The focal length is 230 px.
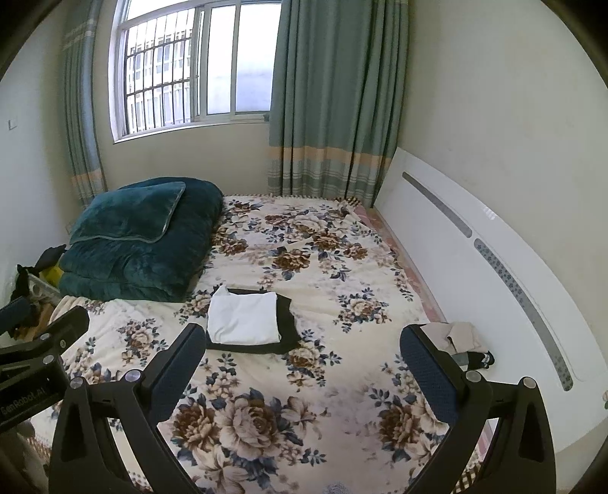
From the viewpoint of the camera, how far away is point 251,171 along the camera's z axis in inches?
71.53

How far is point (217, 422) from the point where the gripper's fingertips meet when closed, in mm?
642

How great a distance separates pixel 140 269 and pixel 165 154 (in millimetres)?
1334

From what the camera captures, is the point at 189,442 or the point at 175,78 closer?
the point at 189,442

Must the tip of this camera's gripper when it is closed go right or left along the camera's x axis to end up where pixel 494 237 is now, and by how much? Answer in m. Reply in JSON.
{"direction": "right", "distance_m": 0.889}

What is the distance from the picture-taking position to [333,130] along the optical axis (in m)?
1.576

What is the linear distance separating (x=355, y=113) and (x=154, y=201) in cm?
145.5

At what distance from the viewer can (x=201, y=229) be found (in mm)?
1138

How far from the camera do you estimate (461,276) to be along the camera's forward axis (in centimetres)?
100.9

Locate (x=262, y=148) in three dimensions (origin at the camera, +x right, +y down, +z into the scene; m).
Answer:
(-0.336, -0.896, 1.710)

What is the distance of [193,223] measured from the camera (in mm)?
1117

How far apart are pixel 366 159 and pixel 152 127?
2.076 m

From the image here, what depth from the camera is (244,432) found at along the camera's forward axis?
524 mm

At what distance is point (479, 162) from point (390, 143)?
87.0 cm

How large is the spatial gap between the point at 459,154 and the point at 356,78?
3.012ft

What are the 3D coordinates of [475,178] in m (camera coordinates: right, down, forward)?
(0.885, -0.424, 0.928)

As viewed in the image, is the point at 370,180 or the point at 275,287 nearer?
the point at 275,287

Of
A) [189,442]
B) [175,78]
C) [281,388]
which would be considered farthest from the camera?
[175,78]

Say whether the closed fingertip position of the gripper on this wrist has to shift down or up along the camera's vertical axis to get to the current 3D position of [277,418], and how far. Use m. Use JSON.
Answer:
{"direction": "down", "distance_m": 0.426}

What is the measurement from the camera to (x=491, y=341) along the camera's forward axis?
764mm

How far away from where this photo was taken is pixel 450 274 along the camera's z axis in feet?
3.541

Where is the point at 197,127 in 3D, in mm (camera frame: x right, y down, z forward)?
(-865, -1083, 1552)

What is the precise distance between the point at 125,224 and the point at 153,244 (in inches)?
9.86

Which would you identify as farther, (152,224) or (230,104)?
(230,104)

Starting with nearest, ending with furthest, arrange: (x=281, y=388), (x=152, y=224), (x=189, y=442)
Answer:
(x=189, y=442)
(x=281, y=388)
(x=152, y=224)

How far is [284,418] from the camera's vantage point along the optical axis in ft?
1.906

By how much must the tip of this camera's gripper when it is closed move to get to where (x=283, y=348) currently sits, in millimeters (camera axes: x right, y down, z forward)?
(-72, 259, 629)
